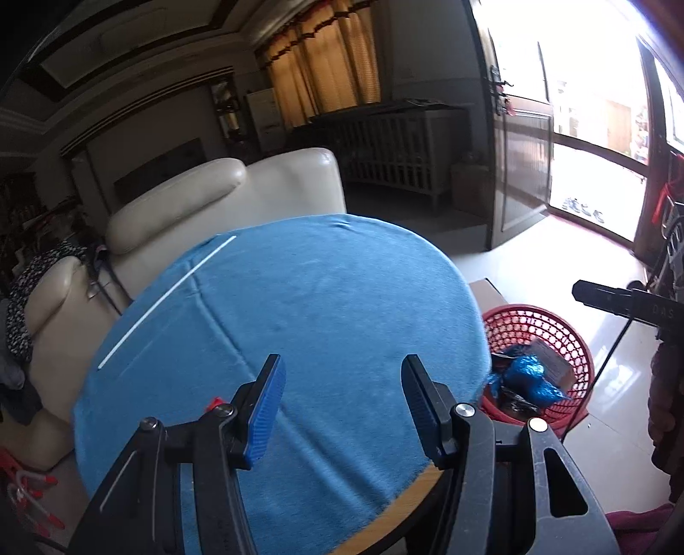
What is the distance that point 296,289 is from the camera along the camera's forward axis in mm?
481

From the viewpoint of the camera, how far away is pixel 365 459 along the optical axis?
0.747 feet

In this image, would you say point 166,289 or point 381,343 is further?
point 166,289

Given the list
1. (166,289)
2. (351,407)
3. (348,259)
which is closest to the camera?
(351,407)

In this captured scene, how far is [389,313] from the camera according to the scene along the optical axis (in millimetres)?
386

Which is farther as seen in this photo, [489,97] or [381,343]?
[489,97]

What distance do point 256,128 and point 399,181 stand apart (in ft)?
10.341

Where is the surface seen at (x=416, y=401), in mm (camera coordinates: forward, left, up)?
(92, -29, -42)

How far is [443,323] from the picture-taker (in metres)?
0.347

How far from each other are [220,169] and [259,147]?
4021mm

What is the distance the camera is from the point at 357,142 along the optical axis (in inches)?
84.59

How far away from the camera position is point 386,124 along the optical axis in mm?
1770

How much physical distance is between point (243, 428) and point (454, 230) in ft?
6.300

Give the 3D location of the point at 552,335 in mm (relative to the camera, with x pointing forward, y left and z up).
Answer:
(361, -387, -79)

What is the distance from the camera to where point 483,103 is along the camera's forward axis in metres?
1.491

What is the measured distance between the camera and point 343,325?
38.5 centimetres

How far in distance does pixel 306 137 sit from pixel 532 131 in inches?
124.49

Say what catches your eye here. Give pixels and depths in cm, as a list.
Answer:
- blue-clothed table (308, 325): 40.0 cm
